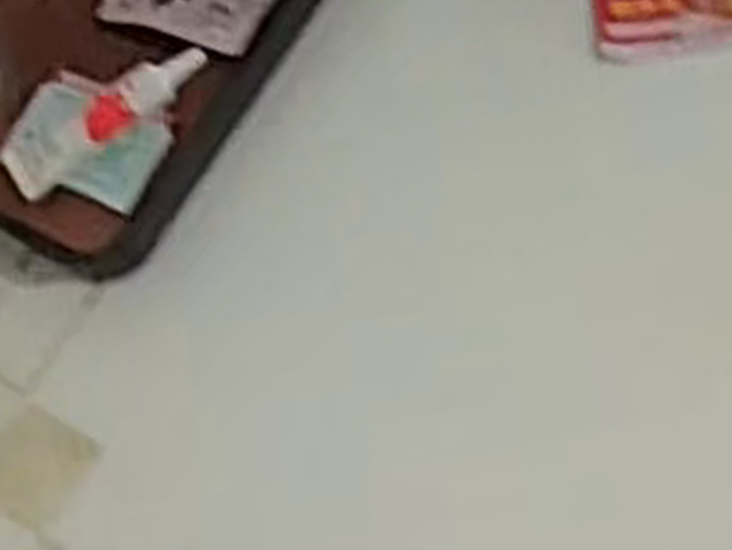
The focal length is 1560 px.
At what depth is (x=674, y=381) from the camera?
65.3 centimetres

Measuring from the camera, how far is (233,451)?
662 mm

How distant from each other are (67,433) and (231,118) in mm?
157

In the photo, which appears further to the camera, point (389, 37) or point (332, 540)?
point (389, 37)

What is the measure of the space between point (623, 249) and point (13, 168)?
0.877 ft

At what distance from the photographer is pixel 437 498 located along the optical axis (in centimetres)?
65.2

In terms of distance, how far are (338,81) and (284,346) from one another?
0.411 feet

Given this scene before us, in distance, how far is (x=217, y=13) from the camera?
2.294ft

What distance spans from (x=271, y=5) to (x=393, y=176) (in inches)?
3.76

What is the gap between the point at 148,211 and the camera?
26.87 inches

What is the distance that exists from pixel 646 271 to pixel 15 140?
28.3 centimetres

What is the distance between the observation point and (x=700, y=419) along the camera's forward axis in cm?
64.7

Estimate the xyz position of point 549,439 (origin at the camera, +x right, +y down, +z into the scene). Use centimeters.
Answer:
(7.7, 6.9, 65.4)

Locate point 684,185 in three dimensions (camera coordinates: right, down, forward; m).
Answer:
(0.139, -0.039, 0.674)

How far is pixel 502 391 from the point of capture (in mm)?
664

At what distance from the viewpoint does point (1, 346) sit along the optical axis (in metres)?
0.697

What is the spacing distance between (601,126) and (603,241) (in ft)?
0.176

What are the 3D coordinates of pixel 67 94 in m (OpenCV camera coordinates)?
(-0.133, -0.081, 0.707)

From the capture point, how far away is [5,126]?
0.714 meters

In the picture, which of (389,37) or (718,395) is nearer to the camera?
(718,395)
